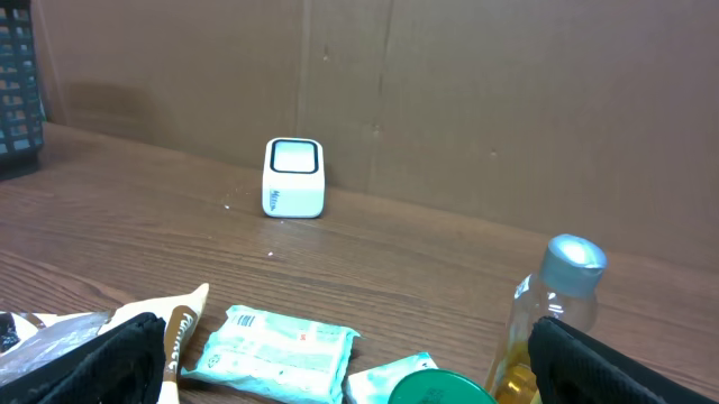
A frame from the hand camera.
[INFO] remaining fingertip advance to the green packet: 137 millimeters
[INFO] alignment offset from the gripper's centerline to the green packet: Left: 64 millimeters, down: 158 millimeters
